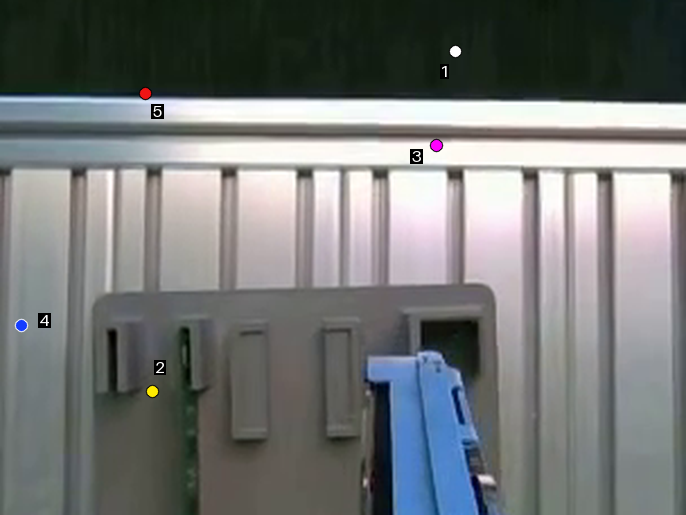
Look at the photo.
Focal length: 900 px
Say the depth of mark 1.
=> Roughly 1301 mm.
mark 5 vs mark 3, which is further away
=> My answer is mark 5.
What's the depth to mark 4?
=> Mark 4 sits about 469 mm away.
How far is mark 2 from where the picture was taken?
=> 457 mm, roughly.
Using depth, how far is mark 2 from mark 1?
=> Roughly 957 mm in a straight line.
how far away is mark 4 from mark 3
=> Around 237 mm, point to point.
